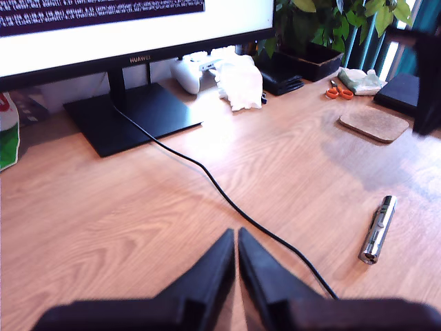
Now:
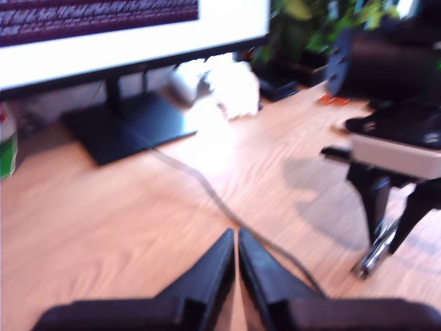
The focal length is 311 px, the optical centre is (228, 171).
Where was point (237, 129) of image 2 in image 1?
[241, 122]
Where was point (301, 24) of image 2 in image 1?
[308, 16]
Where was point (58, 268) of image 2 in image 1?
[61, 257]
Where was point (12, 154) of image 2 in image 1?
[16, 144]
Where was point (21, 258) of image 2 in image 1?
[24, 246]
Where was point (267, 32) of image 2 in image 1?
[271, 25]
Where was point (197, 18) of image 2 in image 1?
[202, 10]
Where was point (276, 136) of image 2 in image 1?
[280, 129]
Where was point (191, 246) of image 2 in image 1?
[194, 237]
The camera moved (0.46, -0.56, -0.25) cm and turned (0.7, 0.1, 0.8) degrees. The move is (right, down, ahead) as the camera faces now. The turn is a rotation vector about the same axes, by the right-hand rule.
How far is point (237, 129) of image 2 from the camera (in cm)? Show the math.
In image 1: (241, 122)
Lens distortion: small
With the camera's turn undone = (241, 122) rotated by (-0.7, -0.1, -0.8) degrees = (240, 126)
Shift in x = 240 - 237 = 3 px, too small to triangulate
Estimated depth: about 56.5 cm
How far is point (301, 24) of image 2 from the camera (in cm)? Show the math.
In image 1: (308, 16)
Lens distortion: small
With the camera's turn undone = (308, 16) rotated by (-0.7, -0.1, -0.8) degrees = (305, 20)
Shift in x = 305 - 301 = 4 px, too small to triangulate
Estimated depth: about 64.9 cm
